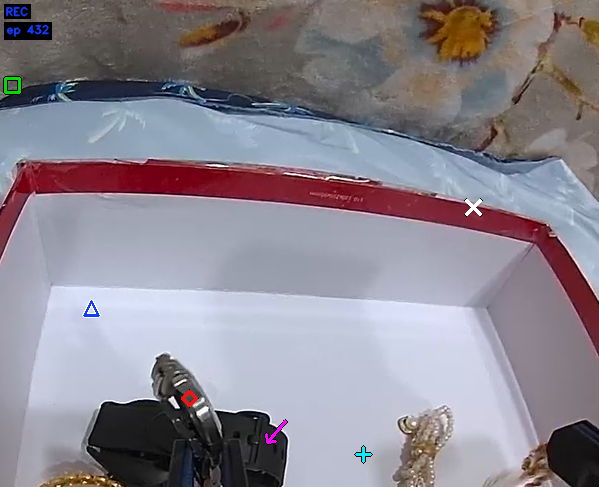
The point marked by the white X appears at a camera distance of 269 millimeters.
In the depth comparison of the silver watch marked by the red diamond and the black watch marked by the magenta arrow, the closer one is the silver watch.
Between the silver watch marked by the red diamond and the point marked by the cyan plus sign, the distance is 140 millimeters.
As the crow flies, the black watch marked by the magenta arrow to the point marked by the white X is 184 millimeters.
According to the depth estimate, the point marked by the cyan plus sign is 224 millimeters from the camera.
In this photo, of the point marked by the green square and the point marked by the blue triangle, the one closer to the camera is the point marked by the blue triangle.
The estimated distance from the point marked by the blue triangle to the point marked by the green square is 233 millimeters.
